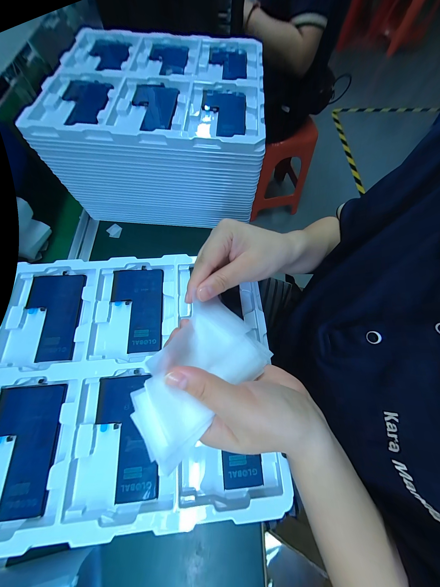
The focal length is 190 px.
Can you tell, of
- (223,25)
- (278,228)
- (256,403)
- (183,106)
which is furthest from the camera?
(278,228)

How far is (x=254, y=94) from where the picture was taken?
0.944ft

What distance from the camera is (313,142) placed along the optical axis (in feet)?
3.09

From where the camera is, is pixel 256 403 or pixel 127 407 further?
pixel 127 407

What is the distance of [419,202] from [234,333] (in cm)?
20.5

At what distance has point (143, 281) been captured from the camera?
253mm

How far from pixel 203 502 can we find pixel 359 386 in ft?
0.60

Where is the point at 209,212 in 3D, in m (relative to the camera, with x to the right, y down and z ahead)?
(-0.020, -0.151, 0.352)

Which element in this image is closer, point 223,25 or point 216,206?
point 216,206

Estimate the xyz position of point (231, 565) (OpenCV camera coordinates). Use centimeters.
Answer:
(1.4, 32.5, 22.4)

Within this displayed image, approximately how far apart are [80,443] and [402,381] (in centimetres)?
30.0

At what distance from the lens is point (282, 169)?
1.28 metres

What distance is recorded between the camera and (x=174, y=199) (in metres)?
0.33

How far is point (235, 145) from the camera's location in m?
0.24

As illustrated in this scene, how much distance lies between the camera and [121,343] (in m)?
0.23

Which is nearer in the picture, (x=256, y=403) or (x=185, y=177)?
(x=256, y=403)

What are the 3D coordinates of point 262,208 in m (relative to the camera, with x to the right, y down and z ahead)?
(0.264, -0.531, 1.179)

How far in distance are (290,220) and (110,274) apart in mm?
1656

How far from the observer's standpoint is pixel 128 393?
0.674 feet

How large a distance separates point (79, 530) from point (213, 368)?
0.19 m

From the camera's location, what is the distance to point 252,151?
24.6cm

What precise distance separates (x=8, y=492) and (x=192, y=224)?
411 millimetres

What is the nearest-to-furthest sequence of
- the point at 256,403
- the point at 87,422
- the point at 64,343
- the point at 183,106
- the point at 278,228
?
the point at 256,403 → the point at 87,422 → the point at 64,343 → the point at 183,106 → the point at 278,228
